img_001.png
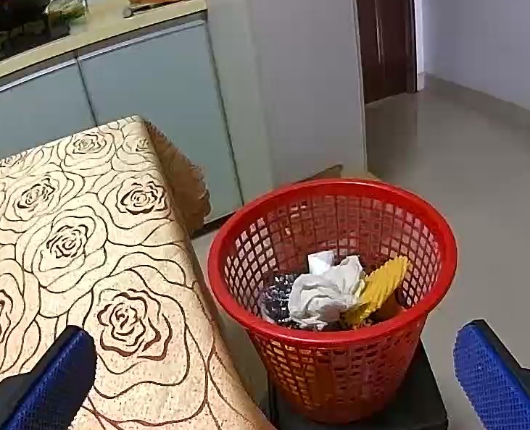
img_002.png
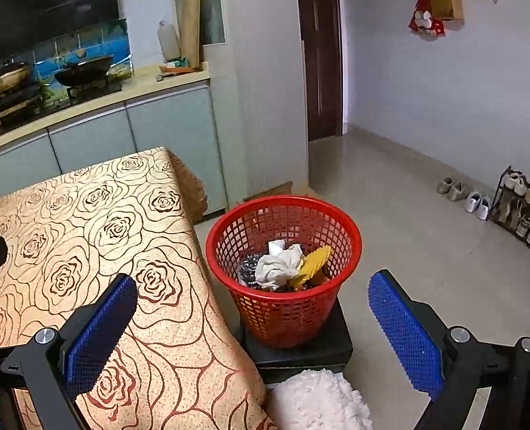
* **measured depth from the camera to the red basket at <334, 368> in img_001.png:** 32 cm
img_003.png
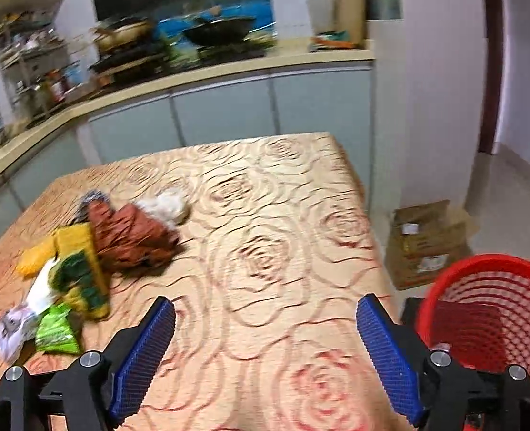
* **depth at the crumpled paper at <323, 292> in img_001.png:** 36 cm
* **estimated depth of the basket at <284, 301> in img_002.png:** 30 cm
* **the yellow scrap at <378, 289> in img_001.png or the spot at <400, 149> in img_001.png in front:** the yellow scrap at <378, 289> in img_001.png
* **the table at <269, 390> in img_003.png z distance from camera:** 17 cm
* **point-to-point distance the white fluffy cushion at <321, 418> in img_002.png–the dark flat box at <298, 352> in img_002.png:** 15 cm
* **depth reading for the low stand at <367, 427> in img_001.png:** 40 cm
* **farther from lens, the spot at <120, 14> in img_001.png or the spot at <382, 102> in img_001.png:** the spot at <382, 102> in img_001.png
